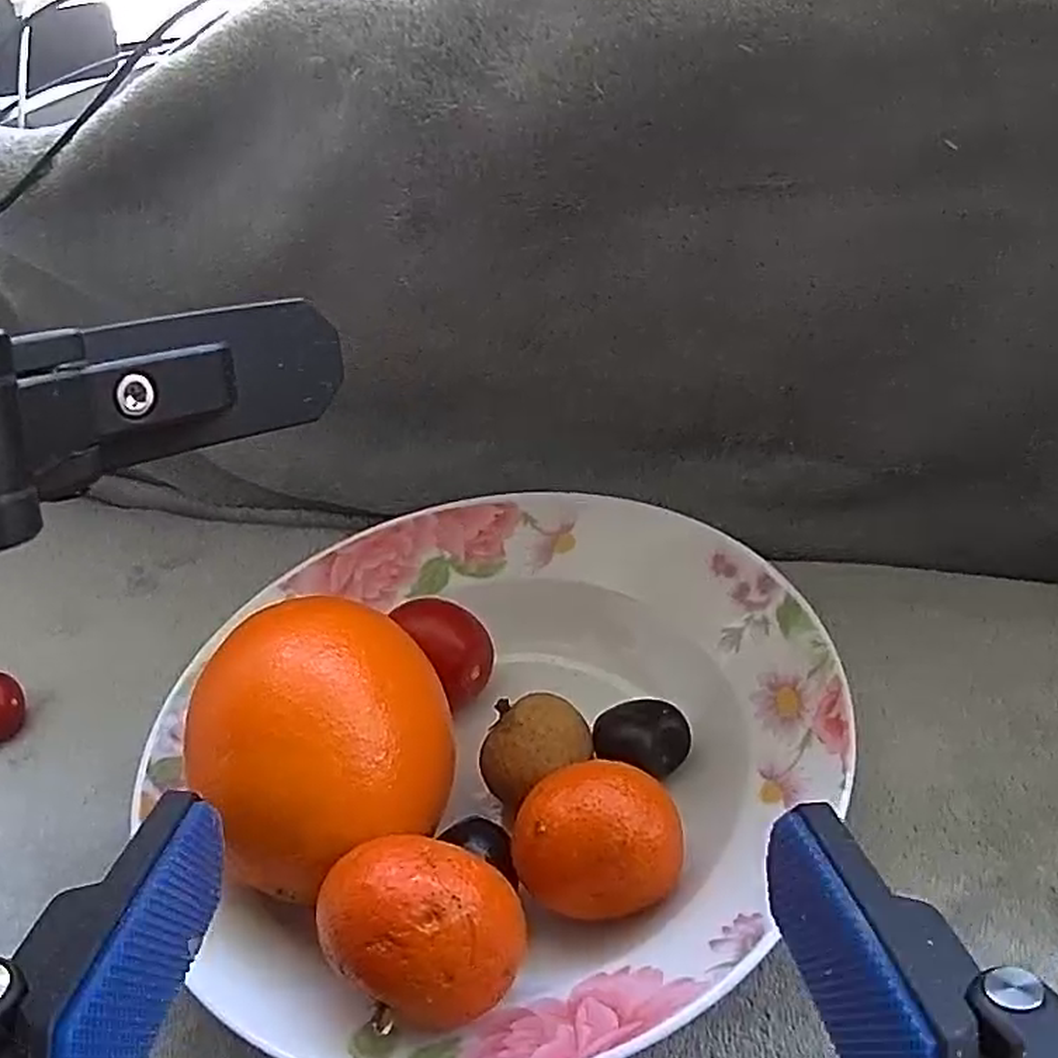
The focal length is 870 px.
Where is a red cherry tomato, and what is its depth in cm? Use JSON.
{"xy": [455, 642], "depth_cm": 23.3}
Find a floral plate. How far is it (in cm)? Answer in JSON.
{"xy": [604, 599], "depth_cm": 24.9}
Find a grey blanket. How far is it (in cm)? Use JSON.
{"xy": [1010, 256], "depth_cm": 18.0}
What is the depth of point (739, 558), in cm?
22.9
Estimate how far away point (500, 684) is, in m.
0.25
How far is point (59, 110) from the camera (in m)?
0.26
